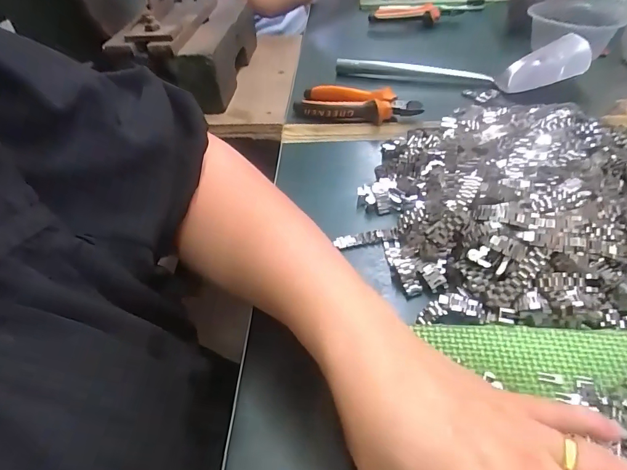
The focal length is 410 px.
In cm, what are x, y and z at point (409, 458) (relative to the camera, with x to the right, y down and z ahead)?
(3.8, 8.9, 16.3)

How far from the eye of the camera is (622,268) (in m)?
0.30

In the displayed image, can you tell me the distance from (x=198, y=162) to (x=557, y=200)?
0.872 feet

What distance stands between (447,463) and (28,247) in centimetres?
18.6

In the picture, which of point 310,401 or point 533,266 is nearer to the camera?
point 310,401

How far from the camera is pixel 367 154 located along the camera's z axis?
1.496 ft

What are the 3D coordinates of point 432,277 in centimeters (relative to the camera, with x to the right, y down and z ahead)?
(8.9, 3.2, 30.8)

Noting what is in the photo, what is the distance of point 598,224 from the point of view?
1.007 ft

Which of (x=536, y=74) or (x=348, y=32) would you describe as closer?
(x=536, y=74)

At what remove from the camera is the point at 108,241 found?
0.710ft

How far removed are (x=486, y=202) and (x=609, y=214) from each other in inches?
3.84

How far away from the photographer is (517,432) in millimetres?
167

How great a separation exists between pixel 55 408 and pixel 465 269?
0.857ft

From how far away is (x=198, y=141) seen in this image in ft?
0.87

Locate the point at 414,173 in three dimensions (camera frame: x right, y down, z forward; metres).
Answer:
(0.099, -0.060, 0.400)

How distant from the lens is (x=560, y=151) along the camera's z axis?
1.151ft

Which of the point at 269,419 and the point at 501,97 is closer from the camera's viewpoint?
the point at 269,419

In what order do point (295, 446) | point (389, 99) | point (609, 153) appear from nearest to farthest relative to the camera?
point (295, 446) < point (609, 153) < point (389, 99)

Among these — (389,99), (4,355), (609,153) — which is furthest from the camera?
(389,99)

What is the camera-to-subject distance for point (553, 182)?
1.070 ft

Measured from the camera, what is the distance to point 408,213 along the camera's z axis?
0.34 metres

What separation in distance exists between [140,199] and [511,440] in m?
0.21

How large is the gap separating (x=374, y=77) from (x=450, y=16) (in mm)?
288
